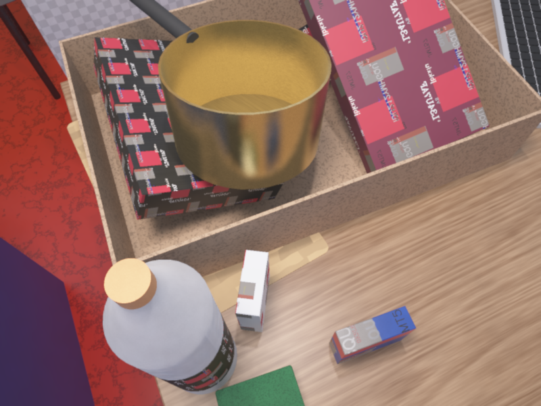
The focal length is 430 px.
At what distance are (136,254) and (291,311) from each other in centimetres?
23.7

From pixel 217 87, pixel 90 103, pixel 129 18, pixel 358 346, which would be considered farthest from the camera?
pixel 129 18

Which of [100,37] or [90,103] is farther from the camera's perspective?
[90,103]

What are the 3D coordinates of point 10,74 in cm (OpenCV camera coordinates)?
(-110.5, -54.5, 183.4)

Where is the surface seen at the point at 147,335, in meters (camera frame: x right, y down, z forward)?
(-0.088, 0.094, 0.306)

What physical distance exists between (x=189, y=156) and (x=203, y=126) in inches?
2.77

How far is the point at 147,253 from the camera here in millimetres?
620

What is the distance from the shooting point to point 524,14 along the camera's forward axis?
0.823 m

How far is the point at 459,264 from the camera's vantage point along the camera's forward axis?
1.991 feet

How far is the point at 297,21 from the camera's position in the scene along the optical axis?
2.649 ft

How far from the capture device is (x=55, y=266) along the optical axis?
1420mm

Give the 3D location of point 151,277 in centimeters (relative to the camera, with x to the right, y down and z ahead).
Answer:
(-7.7, 4.8, 28.0)

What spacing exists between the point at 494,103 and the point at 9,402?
101.0cm

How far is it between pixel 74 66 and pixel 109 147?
0.139 metres

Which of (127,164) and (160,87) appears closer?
(127,164)

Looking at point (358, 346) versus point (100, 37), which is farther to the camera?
point (100, 37)

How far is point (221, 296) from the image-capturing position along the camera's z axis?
1.934ft

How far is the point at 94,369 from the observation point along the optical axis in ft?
4.153

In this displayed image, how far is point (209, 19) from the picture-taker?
2.391 feet

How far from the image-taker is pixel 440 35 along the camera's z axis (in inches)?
24.06

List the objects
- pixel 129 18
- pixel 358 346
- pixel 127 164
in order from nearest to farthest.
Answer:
pixel 358 346 < pixel 127 164 < pixel 129 18

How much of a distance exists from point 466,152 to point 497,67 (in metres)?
0.155

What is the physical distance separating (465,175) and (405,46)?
22.1 centimetres
